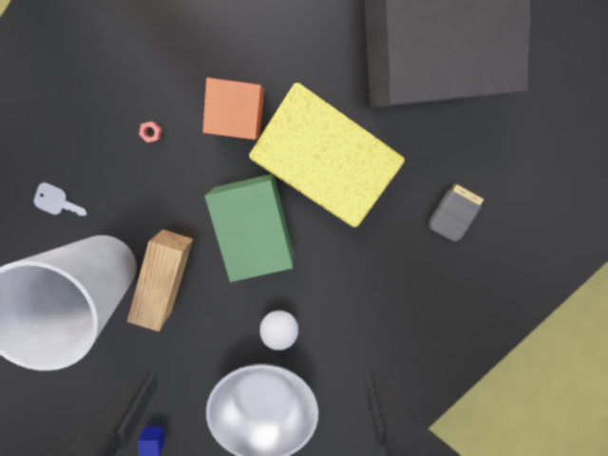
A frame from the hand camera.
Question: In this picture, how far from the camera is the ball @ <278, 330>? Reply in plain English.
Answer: The ball @ <278, 330> is at a depth of 400 mm.

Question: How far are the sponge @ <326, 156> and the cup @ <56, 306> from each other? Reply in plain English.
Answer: The actual distance between the sponge @ <326, 156> and the cup @ <56, 306> is close to 272 mm.

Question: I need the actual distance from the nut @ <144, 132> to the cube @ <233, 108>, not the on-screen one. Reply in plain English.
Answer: The Euclidean distance from the nut @ <144, 132> to the cube @ <233, 108> measures 95 mm.

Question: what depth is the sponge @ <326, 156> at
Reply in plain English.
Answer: From where the picture was taken, the sponge @ <326, 156> is about 361 mm away.

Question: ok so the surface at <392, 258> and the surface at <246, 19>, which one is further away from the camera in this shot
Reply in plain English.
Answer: From the camera's viewpoint, the farther of the surface at <392, 258> and the surface at <246, 19> is the surface at <392, 258>.

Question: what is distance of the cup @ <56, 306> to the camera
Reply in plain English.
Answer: From the viewpoint of this photo, the cup @ <56, 306> is 376 mm away.

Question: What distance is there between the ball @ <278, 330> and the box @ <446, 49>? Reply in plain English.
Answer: The ball @ <278, 330> and the box @ <446, 49> sit about 273 mm from each other.

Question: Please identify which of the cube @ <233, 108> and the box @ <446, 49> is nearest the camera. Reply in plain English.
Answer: When the cube @ <233, 108> and the box @ <446, 49> are compared by distance to the camera, the closer is the box.

